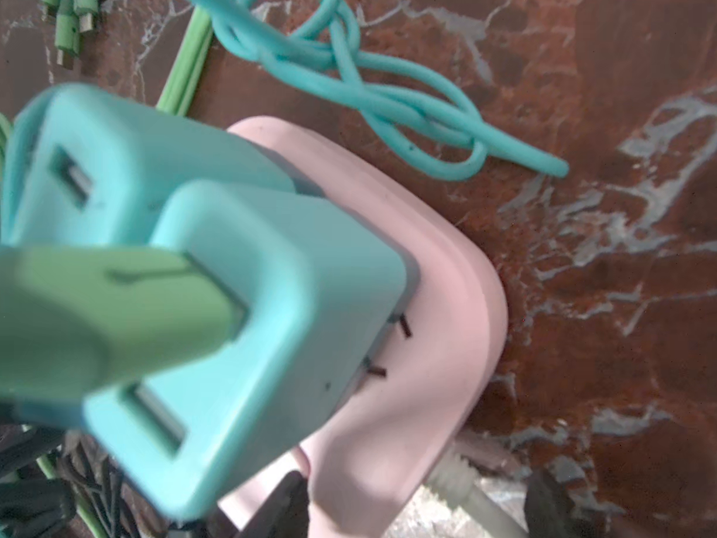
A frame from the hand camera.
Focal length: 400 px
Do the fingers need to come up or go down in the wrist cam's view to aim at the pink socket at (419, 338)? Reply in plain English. Up in the wrist-cam view.
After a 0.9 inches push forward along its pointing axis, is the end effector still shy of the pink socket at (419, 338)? No
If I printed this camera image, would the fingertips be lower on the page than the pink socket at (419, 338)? Yes.
